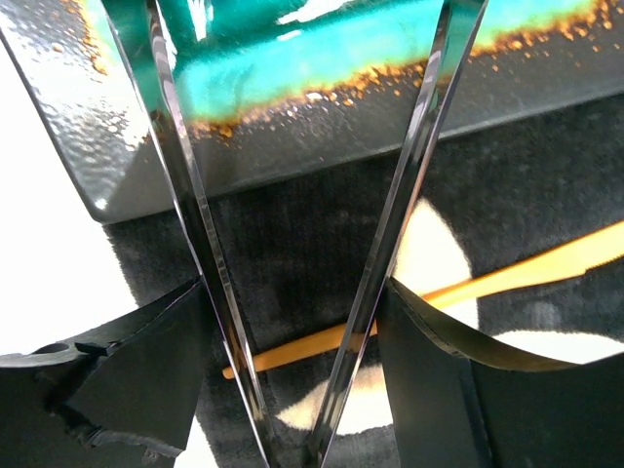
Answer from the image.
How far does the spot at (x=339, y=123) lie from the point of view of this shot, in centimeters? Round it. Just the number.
12
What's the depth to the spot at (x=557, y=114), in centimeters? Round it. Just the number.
13
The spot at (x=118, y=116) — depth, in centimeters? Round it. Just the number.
12
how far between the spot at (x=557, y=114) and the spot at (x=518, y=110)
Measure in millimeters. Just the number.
23
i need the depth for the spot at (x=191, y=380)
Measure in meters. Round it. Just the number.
0.12
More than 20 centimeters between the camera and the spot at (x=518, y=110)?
no
